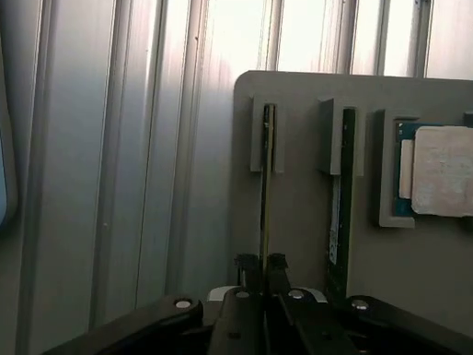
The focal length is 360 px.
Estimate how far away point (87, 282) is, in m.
0.193
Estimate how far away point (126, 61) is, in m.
0.193
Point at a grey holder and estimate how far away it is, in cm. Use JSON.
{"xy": [436, 280], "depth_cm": 18.8}
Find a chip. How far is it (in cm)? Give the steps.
Position in the image: (453, 171)
Edge pixels: (447, 216), (450, 125)
Span in pixels = √((450 - 447)² + (216 - 125)²) = 91 px
Actual span ≈ 4.4 cm
Depth = focal length · actual span / span in pixels = 360 · 4.4 / 91 = 17.4 cm
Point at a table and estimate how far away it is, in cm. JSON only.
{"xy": [123, 143], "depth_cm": 19.3}
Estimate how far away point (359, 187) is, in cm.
18.7
